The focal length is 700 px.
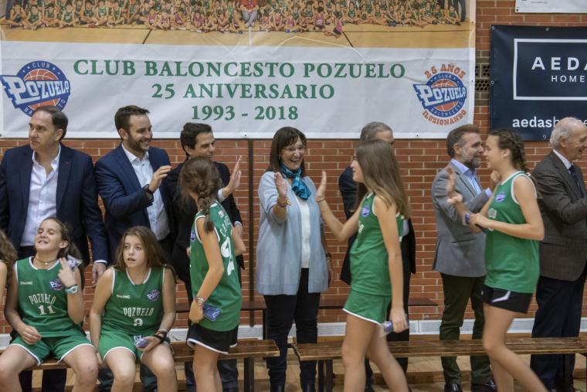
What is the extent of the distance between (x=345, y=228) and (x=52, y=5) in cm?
346

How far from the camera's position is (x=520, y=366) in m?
3.95

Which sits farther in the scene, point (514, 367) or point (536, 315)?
point (536, 315)

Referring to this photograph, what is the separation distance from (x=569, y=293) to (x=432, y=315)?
6.39 feet

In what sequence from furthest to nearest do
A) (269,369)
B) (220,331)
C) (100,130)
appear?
(100,130) > (269,369) > (220,331)

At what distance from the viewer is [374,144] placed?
3.86m

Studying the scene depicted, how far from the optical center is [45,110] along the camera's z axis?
445cm

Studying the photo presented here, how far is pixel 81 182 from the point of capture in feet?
15.0

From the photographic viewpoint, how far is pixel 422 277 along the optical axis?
652 cm

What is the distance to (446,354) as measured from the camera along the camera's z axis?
4562mm

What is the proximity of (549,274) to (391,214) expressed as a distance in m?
1.61

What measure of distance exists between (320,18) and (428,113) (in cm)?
129

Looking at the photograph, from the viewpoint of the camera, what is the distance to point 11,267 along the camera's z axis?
429 centimetres

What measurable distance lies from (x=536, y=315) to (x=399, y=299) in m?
1.81

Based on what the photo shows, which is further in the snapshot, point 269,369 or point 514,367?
point 269,369

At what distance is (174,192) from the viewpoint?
462cm

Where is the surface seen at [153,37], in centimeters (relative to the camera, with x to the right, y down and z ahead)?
(-121, -136, 599)

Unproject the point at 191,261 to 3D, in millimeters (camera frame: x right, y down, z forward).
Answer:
(-577, 373, 3949)

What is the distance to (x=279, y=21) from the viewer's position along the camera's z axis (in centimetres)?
611

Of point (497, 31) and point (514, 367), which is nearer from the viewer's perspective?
point (514, 367)

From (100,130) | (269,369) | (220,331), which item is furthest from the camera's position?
(100,130)

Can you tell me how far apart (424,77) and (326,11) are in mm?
1065

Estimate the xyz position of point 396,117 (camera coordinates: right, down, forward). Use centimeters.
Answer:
(93, -71, 629)
